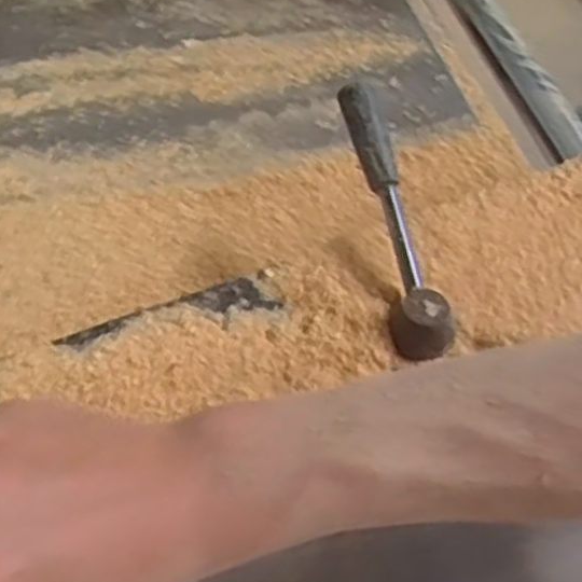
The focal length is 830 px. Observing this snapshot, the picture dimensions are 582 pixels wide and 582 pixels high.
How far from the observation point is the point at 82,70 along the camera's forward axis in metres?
0.666

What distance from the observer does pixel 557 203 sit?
503mm

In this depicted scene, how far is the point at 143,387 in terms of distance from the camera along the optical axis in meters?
0.424

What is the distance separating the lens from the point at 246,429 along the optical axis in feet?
1.076

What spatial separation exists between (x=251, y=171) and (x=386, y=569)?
0.957 feet

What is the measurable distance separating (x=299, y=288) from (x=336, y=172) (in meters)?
0.157

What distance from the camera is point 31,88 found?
0.653m

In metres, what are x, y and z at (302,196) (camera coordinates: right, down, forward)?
(0.008, -0.067, 0.582)

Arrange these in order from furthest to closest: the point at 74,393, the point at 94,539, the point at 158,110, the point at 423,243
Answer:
the point at 158,110 > the point at 423,243 > the point at 74,393 > the point at 94,539

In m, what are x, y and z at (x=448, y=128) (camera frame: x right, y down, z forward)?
(0.122, -0.125, 0.631)

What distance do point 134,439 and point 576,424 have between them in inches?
6.43

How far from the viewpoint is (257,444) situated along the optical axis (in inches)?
12.62

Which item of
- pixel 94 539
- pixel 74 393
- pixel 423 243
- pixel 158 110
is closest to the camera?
pixel 94 539

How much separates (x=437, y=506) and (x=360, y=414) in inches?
1.68

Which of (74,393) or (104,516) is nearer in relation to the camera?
(104,516)

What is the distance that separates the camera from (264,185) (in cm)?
58.8

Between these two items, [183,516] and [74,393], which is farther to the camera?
[74,393]

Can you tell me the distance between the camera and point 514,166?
60.5cm

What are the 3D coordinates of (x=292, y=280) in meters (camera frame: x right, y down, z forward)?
(0.001, -0.006, 0.465)

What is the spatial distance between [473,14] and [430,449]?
60.5 centimetres

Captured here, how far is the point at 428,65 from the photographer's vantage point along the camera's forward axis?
0.684 m

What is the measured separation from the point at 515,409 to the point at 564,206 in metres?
0.228
